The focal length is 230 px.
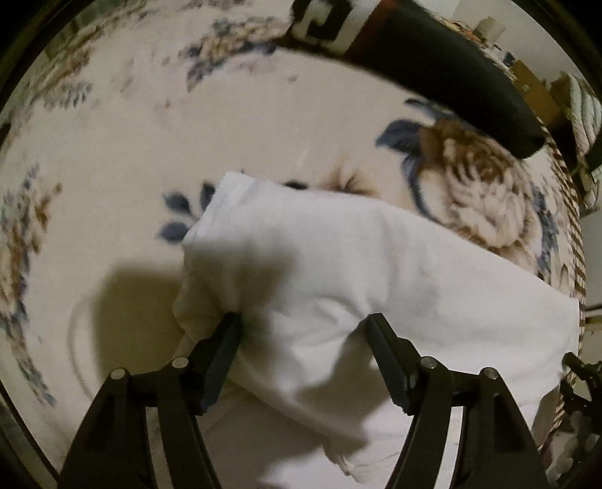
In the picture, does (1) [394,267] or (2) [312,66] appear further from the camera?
(2) [312,66]

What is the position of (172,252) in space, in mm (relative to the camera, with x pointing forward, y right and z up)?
(108, -70, 3)

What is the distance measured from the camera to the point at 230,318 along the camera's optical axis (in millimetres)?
101

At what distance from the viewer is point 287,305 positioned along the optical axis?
10.3cm

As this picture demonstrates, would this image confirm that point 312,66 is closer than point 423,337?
No

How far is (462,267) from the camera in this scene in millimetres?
119

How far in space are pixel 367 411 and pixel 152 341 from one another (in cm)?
11.9

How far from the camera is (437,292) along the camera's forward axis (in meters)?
0.114

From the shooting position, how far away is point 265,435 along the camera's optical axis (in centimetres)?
9.5

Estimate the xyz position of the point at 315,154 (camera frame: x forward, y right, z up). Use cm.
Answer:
(13.3, 0.6, 6.5)

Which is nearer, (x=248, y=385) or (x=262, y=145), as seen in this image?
(x=248, y=385)

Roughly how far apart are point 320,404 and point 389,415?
0.041 metres

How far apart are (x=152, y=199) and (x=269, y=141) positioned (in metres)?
0.080

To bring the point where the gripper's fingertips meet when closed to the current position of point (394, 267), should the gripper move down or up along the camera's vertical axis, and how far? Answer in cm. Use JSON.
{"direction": "up", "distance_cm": 3.0}

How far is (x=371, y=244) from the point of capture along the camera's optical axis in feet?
0.358

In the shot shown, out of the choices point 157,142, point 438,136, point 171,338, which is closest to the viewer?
point 171,338

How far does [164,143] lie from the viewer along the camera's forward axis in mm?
120

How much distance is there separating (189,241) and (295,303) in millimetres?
59

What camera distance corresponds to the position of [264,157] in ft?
0.418

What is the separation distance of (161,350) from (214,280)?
0.162 feet

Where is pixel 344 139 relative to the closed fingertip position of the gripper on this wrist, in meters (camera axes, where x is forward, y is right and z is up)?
(0.009, 0.027, 0.115)

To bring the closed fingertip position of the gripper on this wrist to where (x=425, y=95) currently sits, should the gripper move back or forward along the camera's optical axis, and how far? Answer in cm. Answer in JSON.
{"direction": "forward", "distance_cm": 3.5}

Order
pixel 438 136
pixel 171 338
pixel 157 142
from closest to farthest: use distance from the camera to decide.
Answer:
pixel 171 338, pixel 157 142, pixel 438 136

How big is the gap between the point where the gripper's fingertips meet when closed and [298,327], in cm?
2.9

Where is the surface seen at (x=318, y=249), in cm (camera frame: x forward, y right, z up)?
(10.3, 0.6, 0.4)

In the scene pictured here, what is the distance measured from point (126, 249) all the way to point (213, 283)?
0.199 ft

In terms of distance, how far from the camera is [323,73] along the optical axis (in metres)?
0.154
